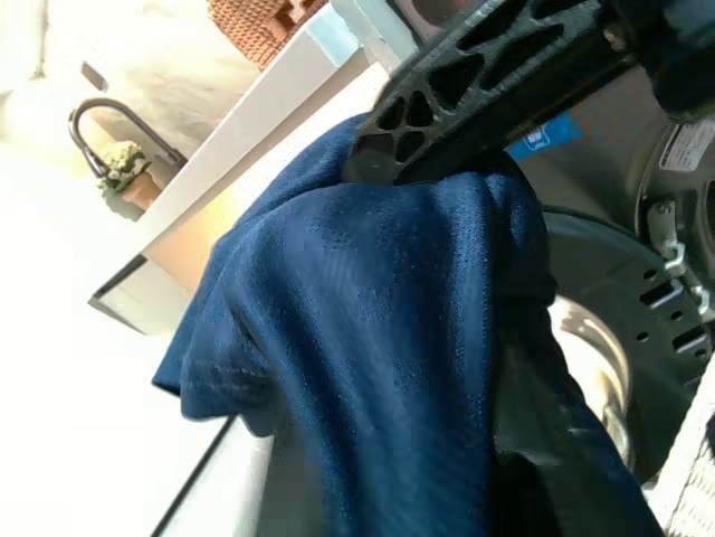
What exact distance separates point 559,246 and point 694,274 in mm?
132

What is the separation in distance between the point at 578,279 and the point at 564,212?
5.6cm

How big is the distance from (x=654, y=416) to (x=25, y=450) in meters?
1.557

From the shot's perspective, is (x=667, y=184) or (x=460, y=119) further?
(x=667, y=184)

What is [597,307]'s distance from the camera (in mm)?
368

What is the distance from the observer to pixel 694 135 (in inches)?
12.21

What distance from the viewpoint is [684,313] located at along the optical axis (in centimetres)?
37.1

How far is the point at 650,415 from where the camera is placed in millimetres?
411

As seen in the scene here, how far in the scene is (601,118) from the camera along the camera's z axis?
1.065 feet

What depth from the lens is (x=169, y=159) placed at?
0.789 meters

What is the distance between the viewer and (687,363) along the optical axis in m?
0.389

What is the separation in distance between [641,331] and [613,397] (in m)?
0.062

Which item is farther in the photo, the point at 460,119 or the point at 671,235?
the point at 671,235

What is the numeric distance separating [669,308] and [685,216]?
0.077 metres

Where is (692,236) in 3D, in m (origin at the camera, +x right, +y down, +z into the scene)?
(0.284, -0.029, 0.367)

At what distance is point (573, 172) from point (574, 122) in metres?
0.047

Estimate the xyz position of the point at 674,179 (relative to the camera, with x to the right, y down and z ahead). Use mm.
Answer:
(250, -71, 341)

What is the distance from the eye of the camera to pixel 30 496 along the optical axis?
1.265 m

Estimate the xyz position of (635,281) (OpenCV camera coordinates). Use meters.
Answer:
(0.230, 0.009, 0.358)

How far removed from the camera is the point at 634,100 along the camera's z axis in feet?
1.005
